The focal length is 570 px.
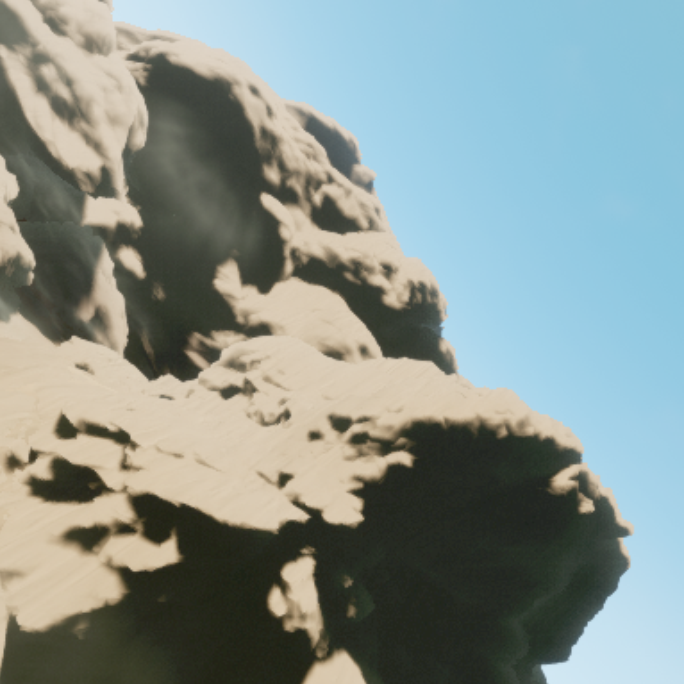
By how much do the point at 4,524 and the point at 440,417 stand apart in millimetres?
30204

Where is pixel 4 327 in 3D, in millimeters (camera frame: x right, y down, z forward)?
(-33642, -1668, 59546)

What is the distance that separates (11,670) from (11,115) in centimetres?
6673

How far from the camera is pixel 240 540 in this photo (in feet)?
125

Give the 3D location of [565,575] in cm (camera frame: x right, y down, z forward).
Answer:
(1930, 1991, 4929)

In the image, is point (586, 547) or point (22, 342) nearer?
point (586, 547)

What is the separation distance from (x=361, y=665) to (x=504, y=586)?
14264 mm

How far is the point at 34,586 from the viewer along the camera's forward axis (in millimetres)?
34662

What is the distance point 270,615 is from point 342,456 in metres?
13.7

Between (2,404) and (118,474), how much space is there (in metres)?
11.1

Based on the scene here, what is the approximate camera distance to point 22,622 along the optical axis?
33065 mm

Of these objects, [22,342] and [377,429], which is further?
[22,342]

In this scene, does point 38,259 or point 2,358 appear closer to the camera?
point 2,358

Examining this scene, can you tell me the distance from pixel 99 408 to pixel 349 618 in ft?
79.9

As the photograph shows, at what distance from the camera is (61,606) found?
110 ft

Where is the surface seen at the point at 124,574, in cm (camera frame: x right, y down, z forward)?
(-1259, 1343, 3520)

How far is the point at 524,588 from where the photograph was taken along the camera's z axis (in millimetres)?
48367

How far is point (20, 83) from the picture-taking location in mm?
71692

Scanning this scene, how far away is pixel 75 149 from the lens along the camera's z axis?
73.2 metres

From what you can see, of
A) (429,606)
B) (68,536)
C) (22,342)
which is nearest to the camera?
(68,536)

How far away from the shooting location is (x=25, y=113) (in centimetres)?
6981

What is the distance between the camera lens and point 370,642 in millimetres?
43553

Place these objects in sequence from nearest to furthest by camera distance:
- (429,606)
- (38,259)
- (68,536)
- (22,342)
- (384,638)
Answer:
(68,536) → (384,638) → (429,606) → (22,342) → (38,259)
